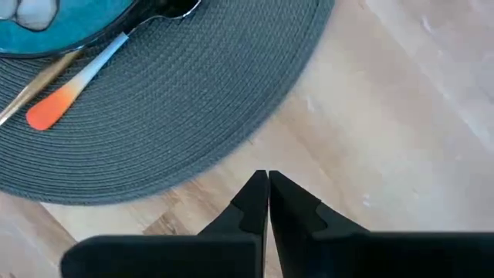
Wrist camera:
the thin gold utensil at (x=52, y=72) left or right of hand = left
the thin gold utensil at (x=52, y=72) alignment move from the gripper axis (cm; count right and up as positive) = -14.6, 3.8
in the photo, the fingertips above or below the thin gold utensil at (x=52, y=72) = below
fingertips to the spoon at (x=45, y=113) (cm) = 17.4
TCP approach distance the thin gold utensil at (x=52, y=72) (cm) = 8.4
